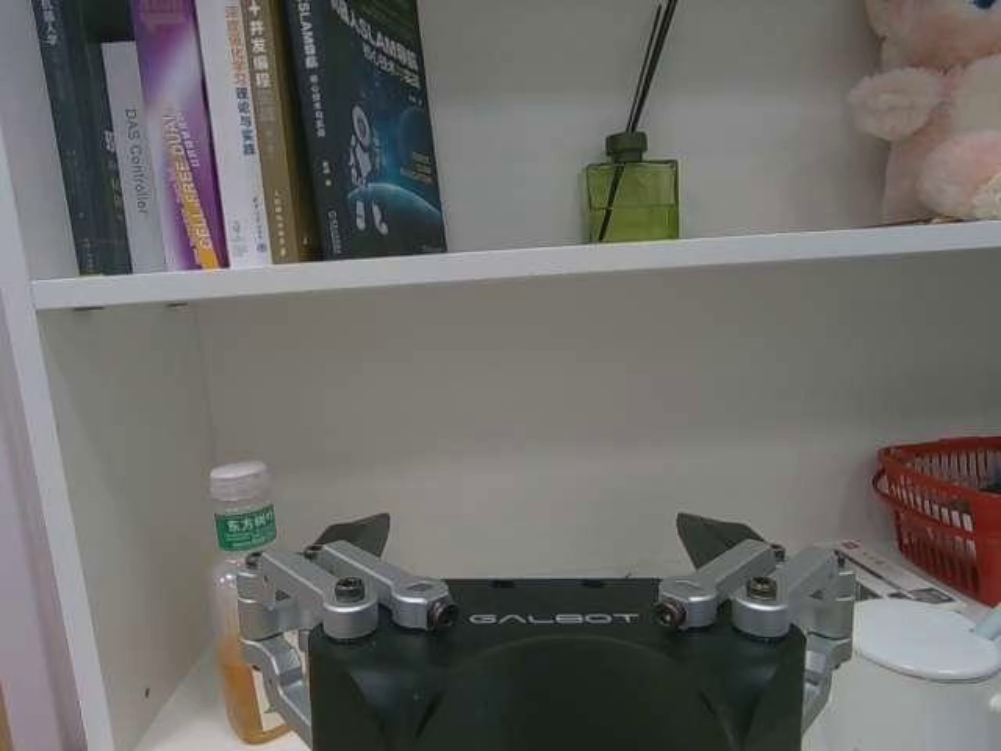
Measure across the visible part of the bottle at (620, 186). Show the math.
Physical span ≈ 9.0 cm
Edge pixels: (585, 188), (677, 185)
Span in pixels = sqrt((677 - 585)^2 + (188 - 185)^2) = 92 px
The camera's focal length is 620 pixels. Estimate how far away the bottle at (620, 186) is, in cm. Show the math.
Distance = focal length * physical span / span in pixels = 620 * 9.0 / 92 = 60.7 cm
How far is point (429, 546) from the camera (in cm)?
67.9
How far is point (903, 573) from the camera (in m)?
0.59
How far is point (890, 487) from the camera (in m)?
0.66
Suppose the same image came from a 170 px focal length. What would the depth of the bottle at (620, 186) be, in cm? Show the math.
Distance = focal length * physical span / span in pixels = 170 * 9.0 / 92 = 16.6 cm
